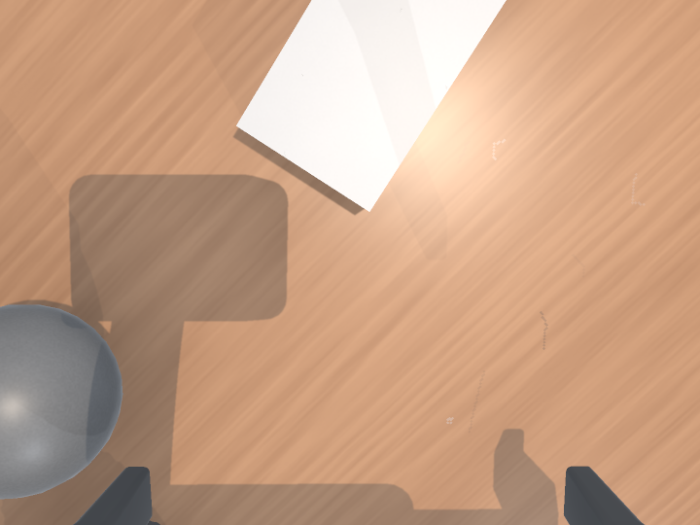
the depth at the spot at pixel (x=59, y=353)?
16 centimeters
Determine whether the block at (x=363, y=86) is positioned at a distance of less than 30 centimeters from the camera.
Yes
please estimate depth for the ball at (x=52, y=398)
15 centimeters
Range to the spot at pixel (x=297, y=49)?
16 centimeters
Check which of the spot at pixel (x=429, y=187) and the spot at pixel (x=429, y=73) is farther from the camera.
The spot at pixel (x=429, y=187)
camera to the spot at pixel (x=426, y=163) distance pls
19 centimeters
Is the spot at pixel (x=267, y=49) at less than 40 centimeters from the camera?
Yes
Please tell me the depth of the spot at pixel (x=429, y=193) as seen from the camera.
19 centimeters
